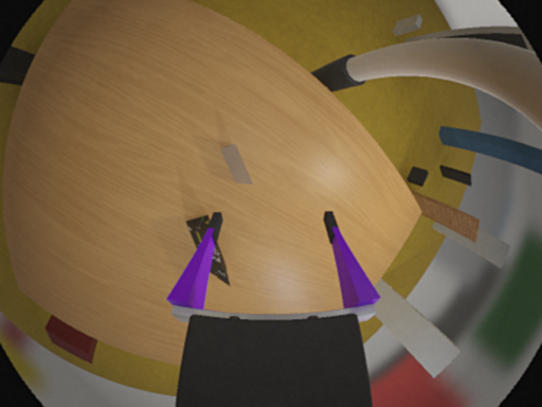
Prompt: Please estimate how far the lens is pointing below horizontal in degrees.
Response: 63

